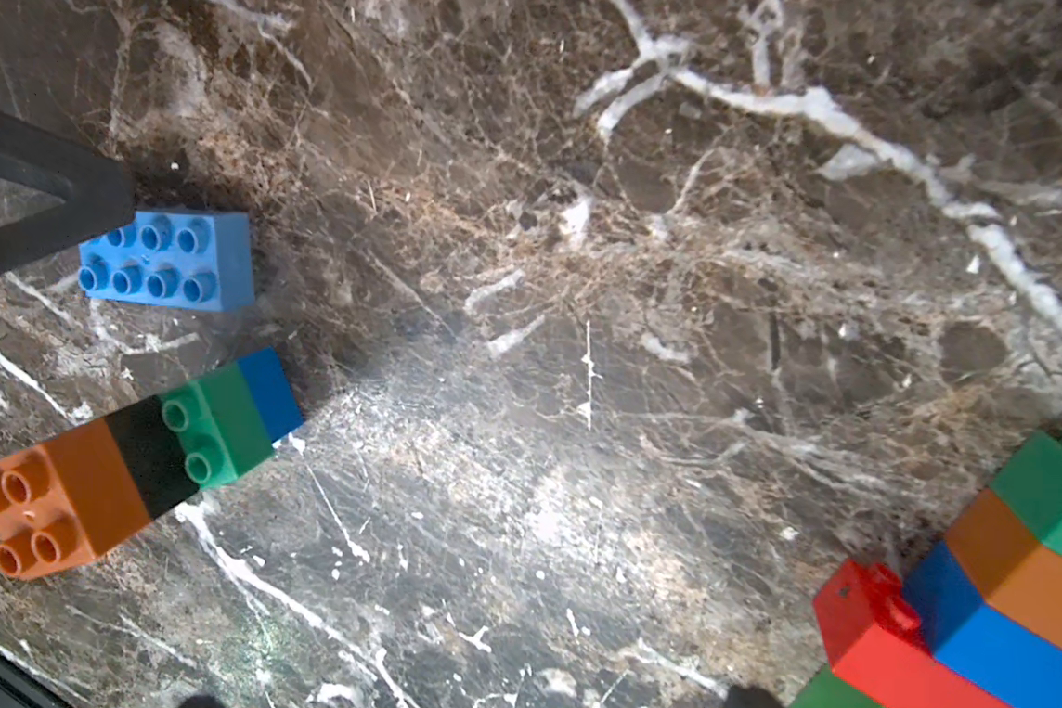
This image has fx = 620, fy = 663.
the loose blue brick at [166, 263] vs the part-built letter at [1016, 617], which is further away Looks like the loose blue brick.
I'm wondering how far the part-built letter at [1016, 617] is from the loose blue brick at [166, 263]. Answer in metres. Approximately 0.271 metres.
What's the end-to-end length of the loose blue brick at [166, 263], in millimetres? I make the loose blue brick at [166, 263] about 65 millimetres.
